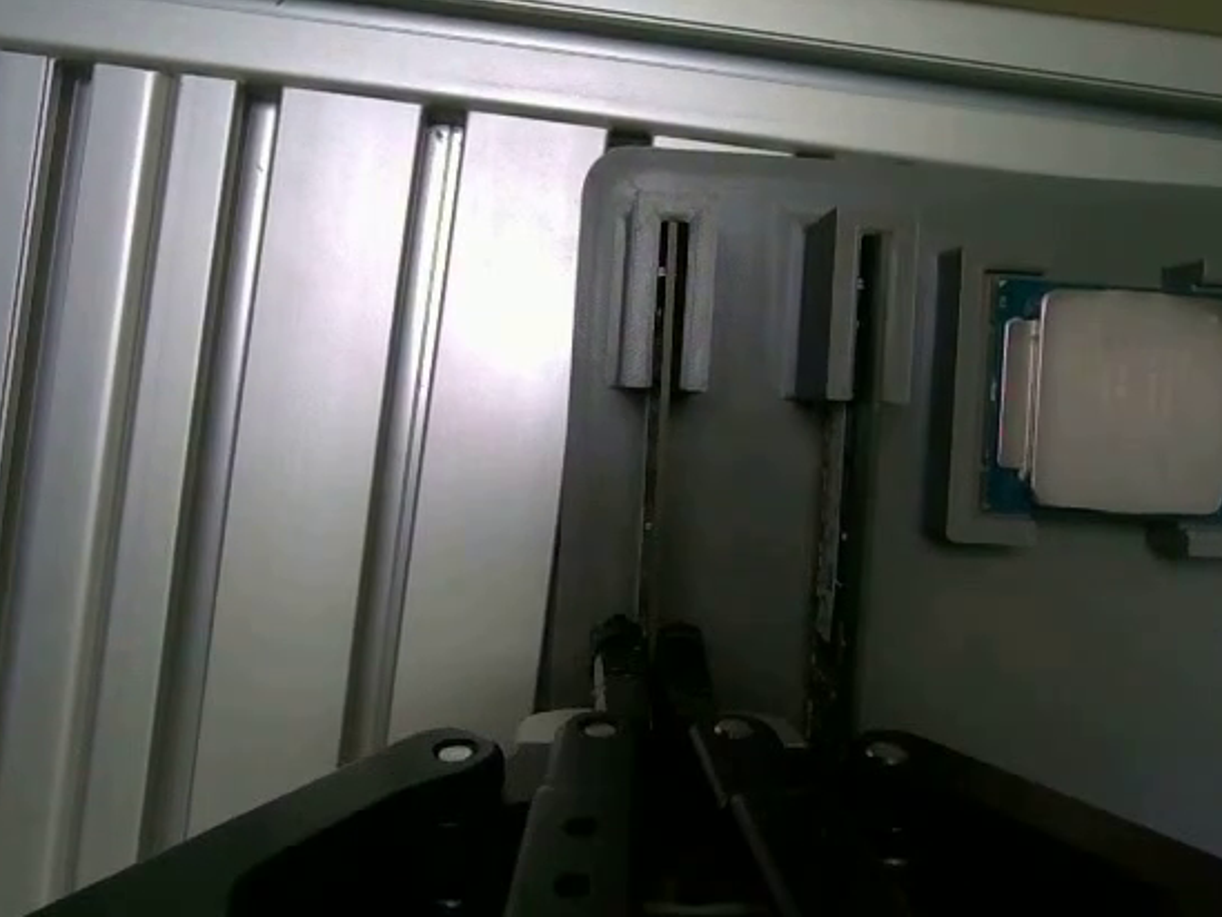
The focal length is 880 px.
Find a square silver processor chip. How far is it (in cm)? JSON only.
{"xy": [1129, 383], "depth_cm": 17.0}
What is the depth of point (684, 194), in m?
0.17
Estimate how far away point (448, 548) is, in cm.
18.7
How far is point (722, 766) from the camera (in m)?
0.10
